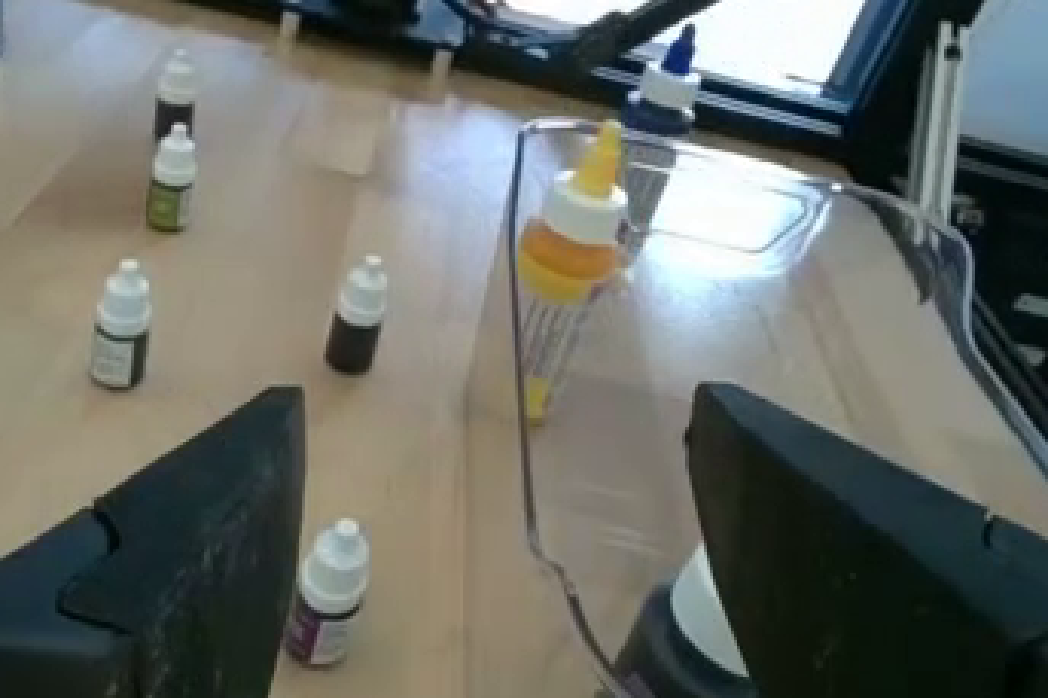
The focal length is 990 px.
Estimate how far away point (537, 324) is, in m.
0.350
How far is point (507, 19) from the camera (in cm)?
74.0
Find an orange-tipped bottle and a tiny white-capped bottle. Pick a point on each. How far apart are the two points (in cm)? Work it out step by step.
Orange-tipped bottle: pixel (571, 239), depth ≈ 33.4 cm
Tiny white-capped bottle: pixel (123, 315), depth ≈ 33.7 cm
Offset across the image ≈ 15.5 cm
Depth offset = 33.7 - 33.4 = 0.3 cm
Distance = √(offset across the image² + depth offset²) = √(15.5² + 0.3²) = 15.5 cm
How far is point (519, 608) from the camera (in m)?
0.308
